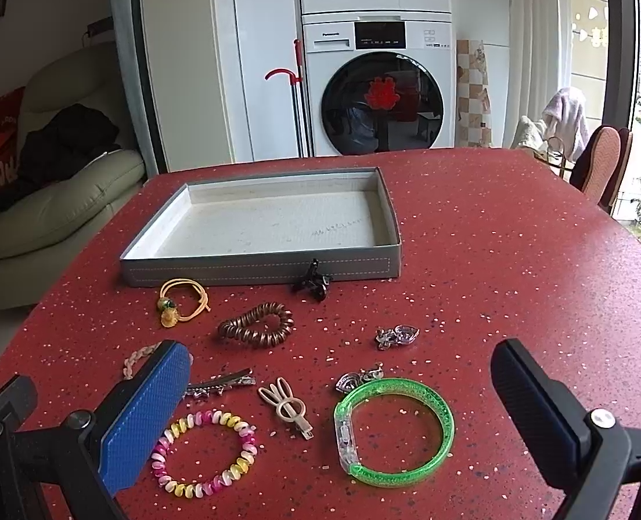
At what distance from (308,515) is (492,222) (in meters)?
0.375

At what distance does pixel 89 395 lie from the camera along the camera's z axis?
235 mm

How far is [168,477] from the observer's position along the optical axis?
17.7 centimetres

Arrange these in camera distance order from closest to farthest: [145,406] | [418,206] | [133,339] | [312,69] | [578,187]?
[145,406]
[133,339]
[418,206]
[578,187]
[312,69]

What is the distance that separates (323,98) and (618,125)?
3.646 feet

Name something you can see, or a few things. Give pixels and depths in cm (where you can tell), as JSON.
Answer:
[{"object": "pastel bead bracelet", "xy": [204, 452]}, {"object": "silver clip", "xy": [221, 385], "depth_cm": 23.8}, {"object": "grey empty tray", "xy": [262, 268], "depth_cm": 33.0}, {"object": "beige clip", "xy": [288, 407], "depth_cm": 22.2}, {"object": "green bangle", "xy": [393, 432]}, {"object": "red speckled table", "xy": [552, 287], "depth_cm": 28.9}]

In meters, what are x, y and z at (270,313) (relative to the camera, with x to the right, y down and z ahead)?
(-0.041, 0.044, 0.289)

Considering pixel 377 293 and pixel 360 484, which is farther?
pixel 377 293

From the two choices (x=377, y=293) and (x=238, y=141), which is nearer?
(x=377, y=293)

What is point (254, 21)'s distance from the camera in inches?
45.20

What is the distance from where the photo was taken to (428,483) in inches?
6.66

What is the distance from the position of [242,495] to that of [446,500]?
116mm

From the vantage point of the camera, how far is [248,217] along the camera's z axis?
457 mm

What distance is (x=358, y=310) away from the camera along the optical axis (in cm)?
30.1

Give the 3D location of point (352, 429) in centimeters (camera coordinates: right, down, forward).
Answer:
(1.9, 10.7, 20.8)

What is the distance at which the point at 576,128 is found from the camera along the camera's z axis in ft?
2.533

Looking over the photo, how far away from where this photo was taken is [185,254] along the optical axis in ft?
1.305

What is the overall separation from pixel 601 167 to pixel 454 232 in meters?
0.676
